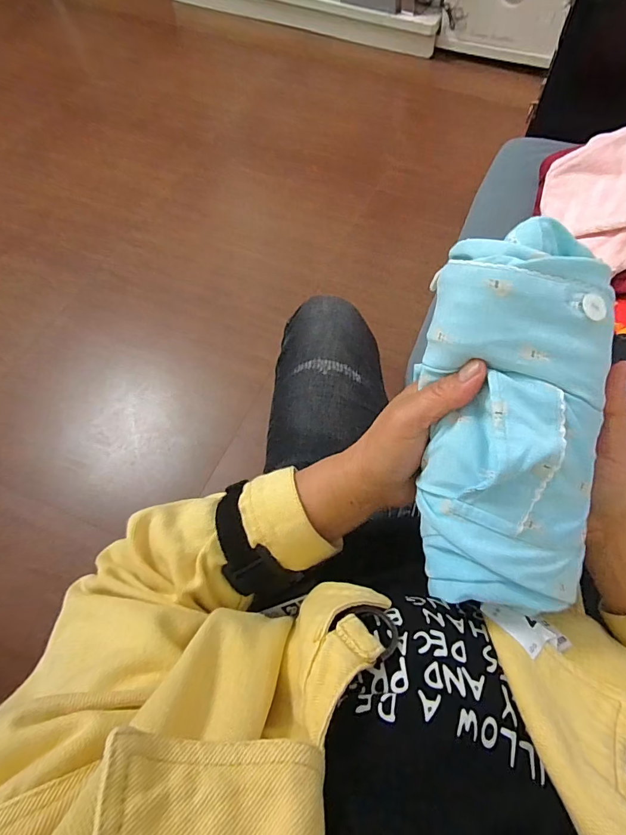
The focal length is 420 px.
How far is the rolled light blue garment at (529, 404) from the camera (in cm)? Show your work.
Edges: (534, 217), (479, 603)
Physical size ≈ 22.5 cm
Apparent size = √((534 − 479)² + (603 − 217)²) = 390 px
Depth = focal length × physical size / apparent size = 420 × 22.5 / 390 = 24.2 cm
